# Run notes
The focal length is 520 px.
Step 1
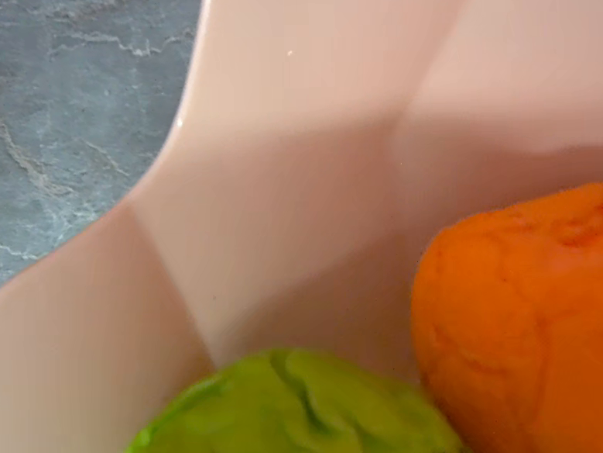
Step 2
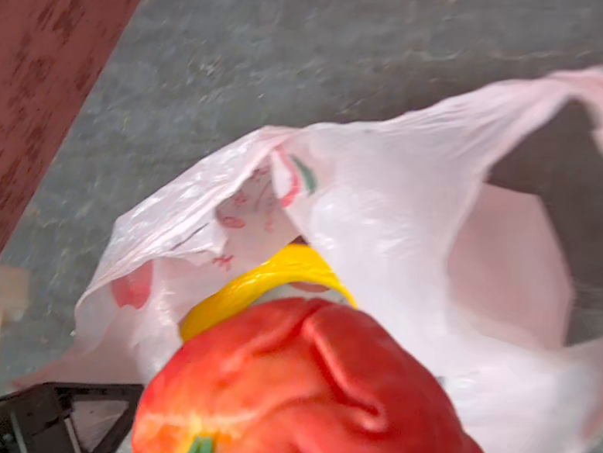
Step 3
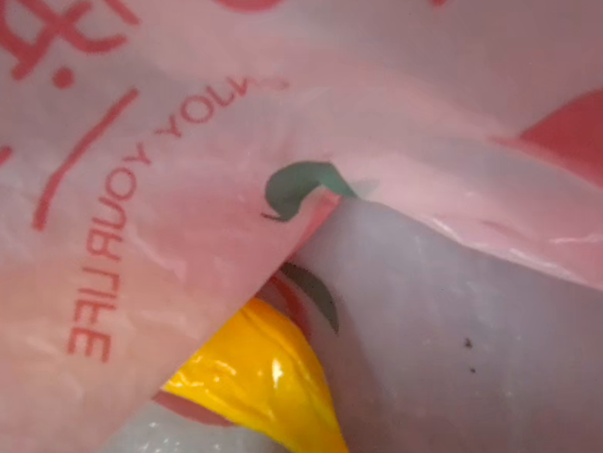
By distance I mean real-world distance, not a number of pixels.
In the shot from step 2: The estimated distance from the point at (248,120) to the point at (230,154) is 20.7 centimeters.
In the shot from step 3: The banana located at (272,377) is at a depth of 12.4 centimeters.
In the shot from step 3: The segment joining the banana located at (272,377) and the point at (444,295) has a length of 4.8 centimeters.
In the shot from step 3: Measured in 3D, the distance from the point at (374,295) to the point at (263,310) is 2.9 centimeters.
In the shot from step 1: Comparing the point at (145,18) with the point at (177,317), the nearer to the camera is the point at (177,317).
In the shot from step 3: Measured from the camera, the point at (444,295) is 13.2 centimeters away.
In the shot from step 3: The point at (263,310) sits 12.9 centimeters from the camera.
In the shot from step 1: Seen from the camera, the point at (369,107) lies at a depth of 11.3 centimeters.
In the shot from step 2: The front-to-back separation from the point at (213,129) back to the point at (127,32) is 11.2 centimeters.
